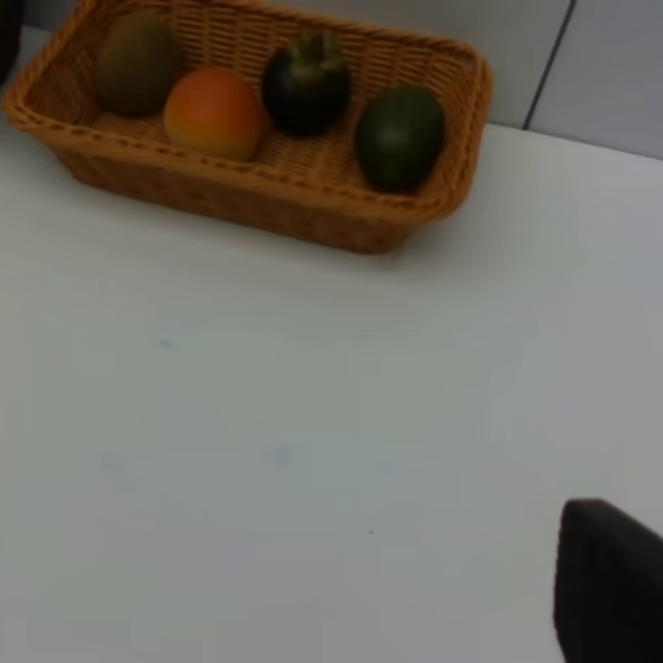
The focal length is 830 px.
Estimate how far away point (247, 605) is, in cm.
39.9
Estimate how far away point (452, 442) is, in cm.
46.4
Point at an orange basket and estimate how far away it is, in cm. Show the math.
Location: (218, 187)
Edges: (25, 69), (476, 160)
Span in the image = √((476 − 25)² + (160 − 69)²) = 460 px
Physical span ≈ 29.2 cm
Depth = focal length × physical span ÷ span in the image = 830 × 29.2 ÷ 460 = 52.7 cm
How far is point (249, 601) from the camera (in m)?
0.400
